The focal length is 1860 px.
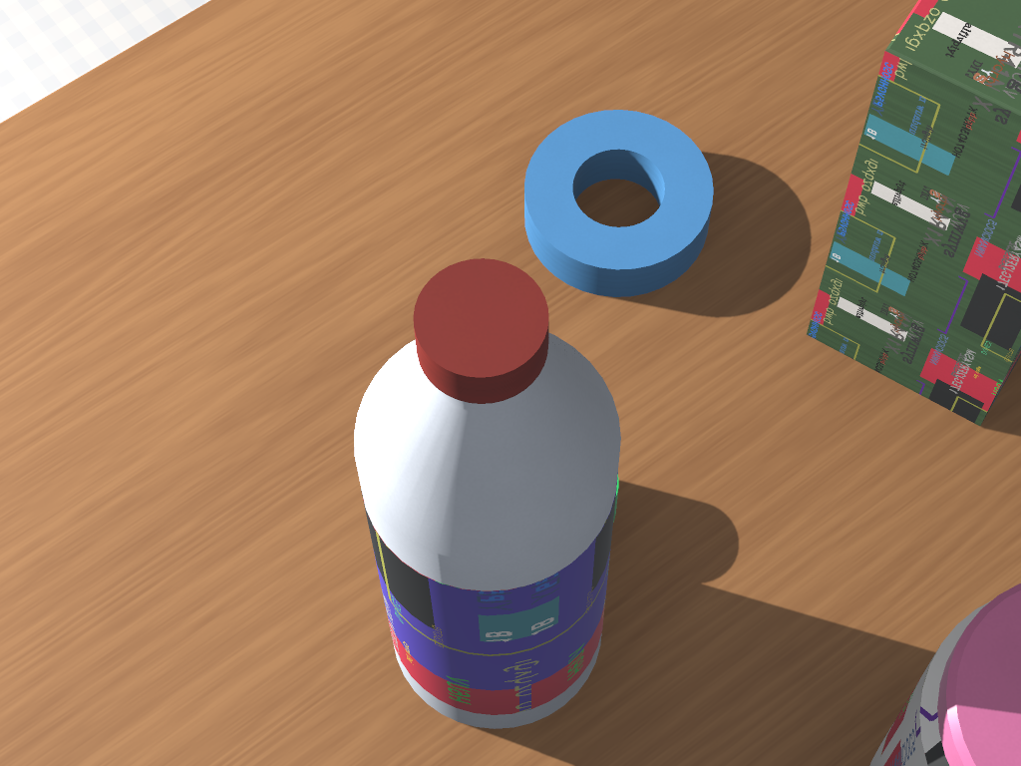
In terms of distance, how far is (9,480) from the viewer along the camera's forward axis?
0.618 metres

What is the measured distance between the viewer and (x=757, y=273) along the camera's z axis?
651 millimetres

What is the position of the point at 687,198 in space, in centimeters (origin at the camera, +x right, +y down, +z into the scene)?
(6.1, -6.4, 64.2)

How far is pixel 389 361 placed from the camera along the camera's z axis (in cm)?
47.1

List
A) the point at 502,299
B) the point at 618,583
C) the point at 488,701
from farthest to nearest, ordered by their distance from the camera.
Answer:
the point at 618,583
the point at 488,701
the point at 502,299

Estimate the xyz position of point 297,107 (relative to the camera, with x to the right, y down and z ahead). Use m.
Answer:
(-0.078, -0.102, 0.684)

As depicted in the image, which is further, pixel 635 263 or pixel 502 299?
pixel 635 263

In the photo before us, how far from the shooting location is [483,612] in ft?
1.586

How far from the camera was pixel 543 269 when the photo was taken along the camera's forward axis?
0.652 meters

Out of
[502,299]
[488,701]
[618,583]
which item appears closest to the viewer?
[502,299]

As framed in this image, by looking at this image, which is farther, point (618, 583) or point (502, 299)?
point (618, 583)

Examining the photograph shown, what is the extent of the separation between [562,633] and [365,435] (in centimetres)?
9.6

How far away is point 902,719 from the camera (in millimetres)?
506

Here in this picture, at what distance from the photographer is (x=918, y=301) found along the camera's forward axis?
58.3cm

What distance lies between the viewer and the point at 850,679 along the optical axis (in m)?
0.584

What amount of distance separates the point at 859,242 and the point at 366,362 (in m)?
0.173

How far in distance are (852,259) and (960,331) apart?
40 mm

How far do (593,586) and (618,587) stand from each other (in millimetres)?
91

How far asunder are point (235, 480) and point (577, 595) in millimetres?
163

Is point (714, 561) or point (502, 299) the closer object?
point (502, 299)

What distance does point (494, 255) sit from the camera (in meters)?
0.655

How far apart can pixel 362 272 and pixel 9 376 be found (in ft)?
0.413

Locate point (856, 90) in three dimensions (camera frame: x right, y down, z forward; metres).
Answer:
(0.128, -0.108, 0.685)
